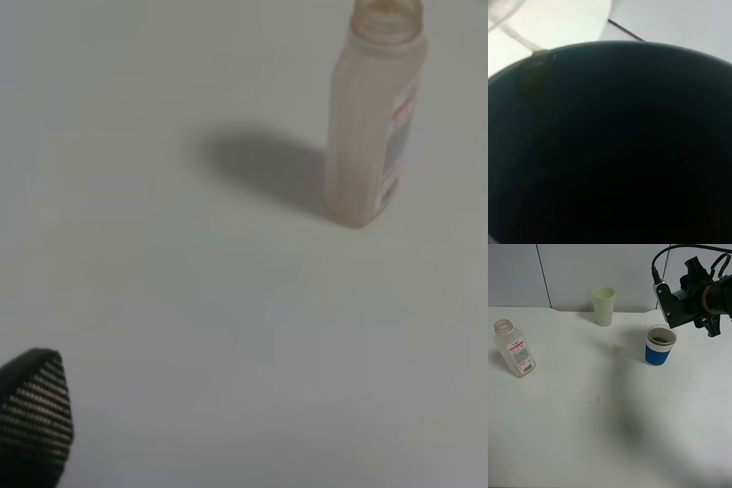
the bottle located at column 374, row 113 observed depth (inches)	12.4
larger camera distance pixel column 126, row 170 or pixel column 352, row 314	pixel column 126, row 170
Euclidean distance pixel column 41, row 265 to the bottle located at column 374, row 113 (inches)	8.5
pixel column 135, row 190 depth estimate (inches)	16.5
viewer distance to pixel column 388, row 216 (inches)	15.6
